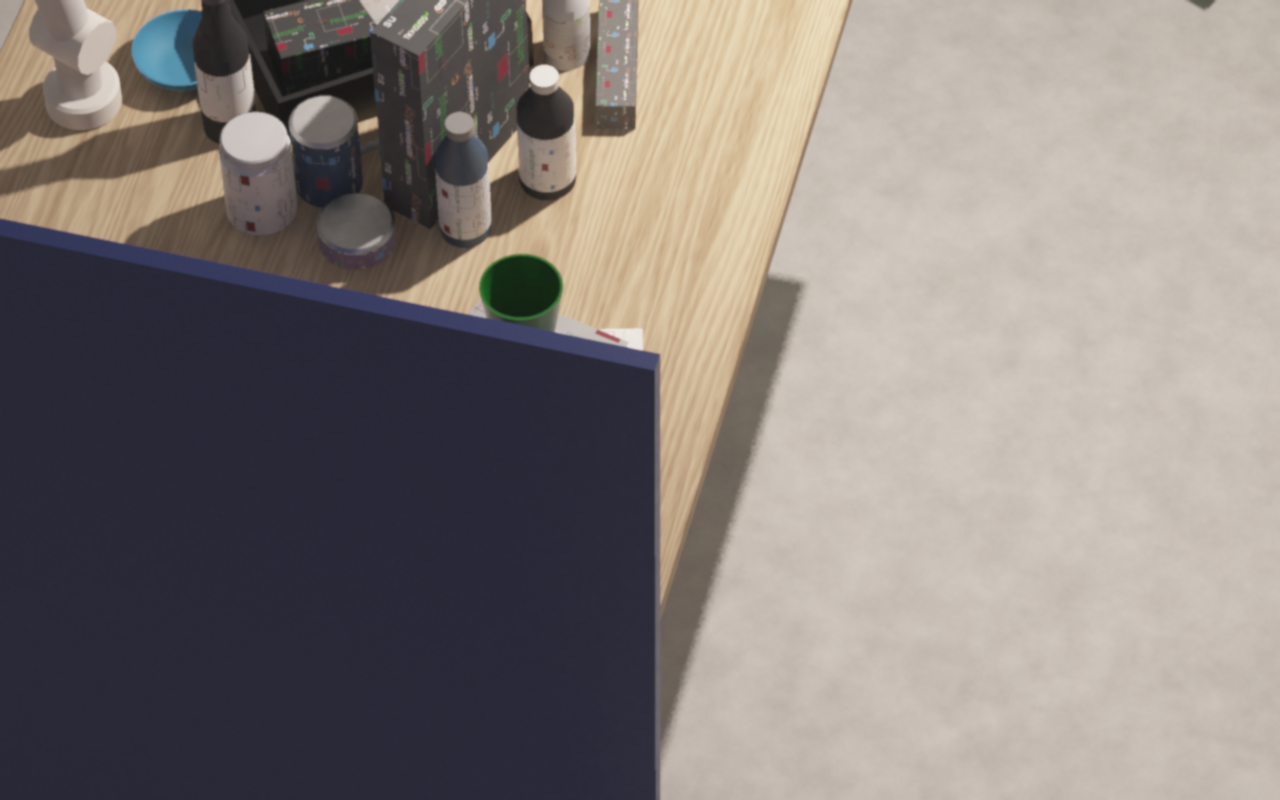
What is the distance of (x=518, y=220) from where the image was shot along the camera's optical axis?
4615 mm

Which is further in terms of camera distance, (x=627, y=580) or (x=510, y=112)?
(x=510, y=112)

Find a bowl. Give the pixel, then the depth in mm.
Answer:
(168, 49), 4759 mm

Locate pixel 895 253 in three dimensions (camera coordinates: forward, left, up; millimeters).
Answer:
(5529, -334, 192)

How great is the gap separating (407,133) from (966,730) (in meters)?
1.108

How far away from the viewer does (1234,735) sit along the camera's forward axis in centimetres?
508.3

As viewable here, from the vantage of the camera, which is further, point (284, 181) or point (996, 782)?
point (996, 782)

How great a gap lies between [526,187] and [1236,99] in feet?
4.644

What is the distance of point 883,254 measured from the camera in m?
5.528

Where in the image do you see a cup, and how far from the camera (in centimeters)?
(522, 291), 436.8 centimeters

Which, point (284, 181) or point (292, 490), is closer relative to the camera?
point (292, 490)

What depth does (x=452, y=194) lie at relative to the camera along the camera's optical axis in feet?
14.833

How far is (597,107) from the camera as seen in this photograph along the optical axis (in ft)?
15.299

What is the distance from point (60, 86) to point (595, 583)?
0.925 meters

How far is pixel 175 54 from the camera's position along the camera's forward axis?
4755 millimetres

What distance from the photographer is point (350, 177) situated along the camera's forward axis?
4595 millimetres

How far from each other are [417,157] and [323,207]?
156mm

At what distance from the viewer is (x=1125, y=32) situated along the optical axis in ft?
18.890

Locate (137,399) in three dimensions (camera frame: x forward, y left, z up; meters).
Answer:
(4.155, 0.494, 0.000)
